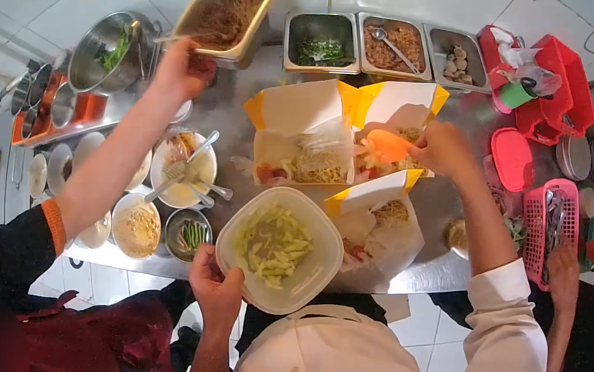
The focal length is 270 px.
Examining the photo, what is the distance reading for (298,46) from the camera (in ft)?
1.99

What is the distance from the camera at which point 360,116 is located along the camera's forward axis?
19.42 inches

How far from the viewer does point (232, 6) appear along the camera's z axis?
0.43 meters

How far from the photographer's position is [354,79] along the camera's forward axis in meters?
0.59

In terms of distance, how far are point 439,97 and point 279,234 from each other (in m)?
0.41

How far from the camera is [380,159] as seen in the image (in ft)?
1.75

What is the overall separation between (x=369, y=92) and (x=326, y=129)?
13.7 centimetres

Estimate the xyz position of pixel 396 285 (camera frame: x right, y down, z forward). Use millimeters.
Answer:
(227, 219, 554)

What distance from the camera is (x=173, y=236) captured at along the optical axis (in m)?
0.57

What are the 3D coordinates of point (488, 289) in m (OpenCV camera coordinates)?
(0.265, 0.134, 0.283)

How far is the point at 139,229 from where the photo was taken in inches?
23.37

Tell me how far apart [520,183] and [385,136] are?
415 millimetres

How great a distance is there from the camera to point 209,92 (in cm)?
64.1

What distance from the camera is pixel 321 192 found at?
617mm

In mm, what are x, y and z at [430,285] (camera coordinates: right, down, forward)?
(319, 229, 556)
